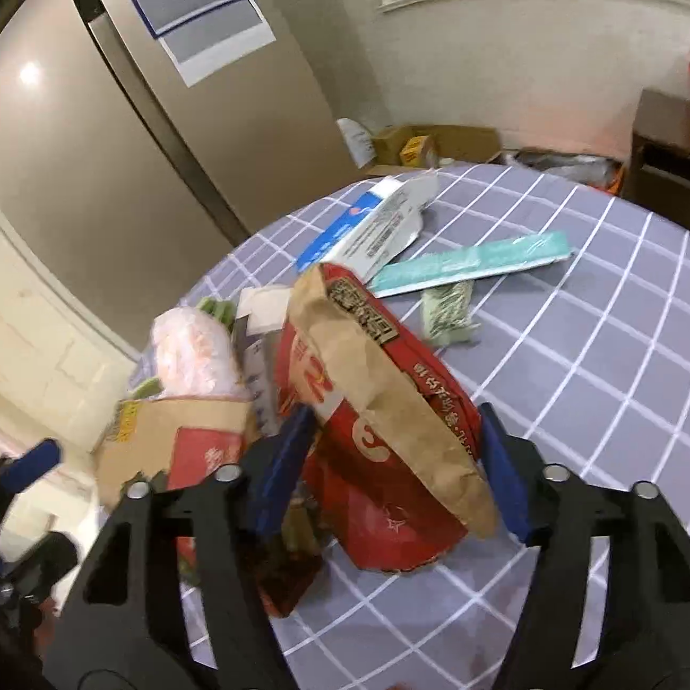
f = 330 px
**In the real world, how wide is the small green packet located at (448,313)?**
~3.0 cm

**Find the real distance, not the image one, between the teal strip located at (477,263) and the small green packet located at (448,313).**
~3.5 cm

